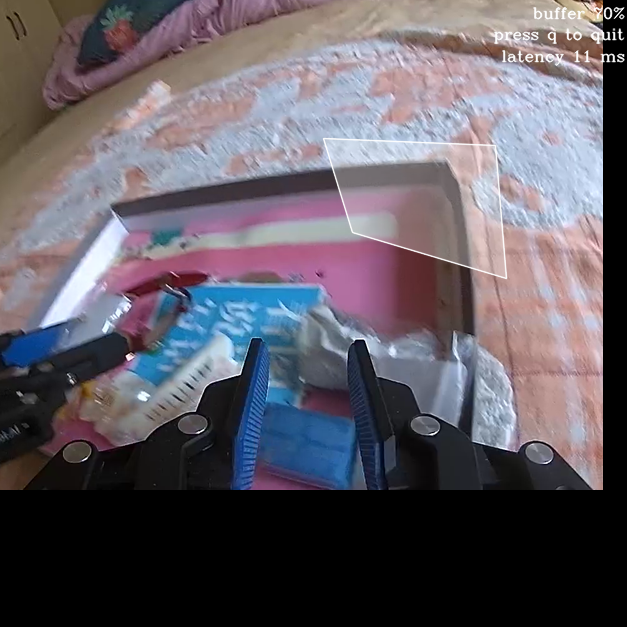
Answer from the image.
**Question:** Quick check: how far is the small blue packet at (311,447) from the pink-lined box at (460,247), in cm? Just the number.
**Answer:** 12.3

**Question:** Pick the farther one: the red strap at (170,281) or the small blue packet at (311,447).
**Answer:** red strap

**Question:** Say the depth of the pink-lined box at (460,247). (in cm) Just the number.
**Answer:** 18.8

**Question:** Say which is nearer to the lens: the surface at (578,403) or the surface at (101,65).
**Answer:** surface at (578,403)

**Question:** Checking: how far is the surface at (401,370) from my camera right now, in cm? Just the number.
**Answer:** 14.1

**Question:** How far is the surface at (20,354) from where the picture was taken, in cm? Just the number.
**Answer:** 16.4

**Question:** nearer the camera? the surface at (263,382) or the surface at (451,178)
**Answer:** surface at (263,382)

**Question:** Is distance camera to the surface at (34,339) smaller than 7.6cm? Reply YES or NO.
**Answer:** NO

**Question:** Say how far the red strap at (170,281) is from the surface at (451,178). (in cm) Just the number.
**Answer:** 18.2

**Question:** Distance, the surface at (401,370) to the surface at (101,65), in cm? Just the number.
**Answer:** 163.7

